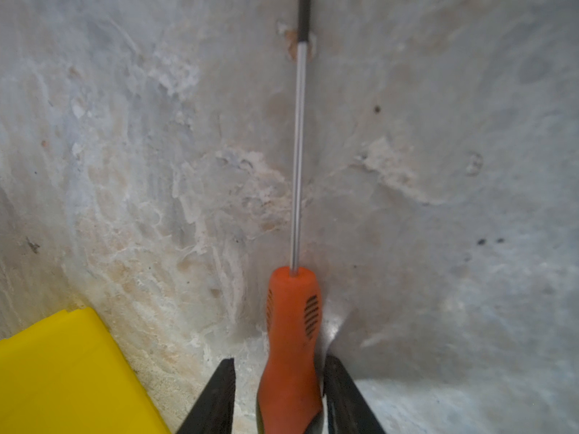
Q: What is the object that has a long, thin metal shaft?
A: It is a screwdriver with an orange handle.
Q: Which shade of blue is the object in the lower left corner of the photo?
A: It is yellow, not blue.
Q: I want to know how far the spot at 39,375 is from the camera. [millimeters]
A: About 107 mm.
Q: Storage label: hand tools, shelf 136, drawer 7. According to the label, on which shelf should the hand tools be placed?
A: Shelf 136
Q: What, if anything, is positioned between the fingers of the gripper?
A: The screwdriver's orange handle
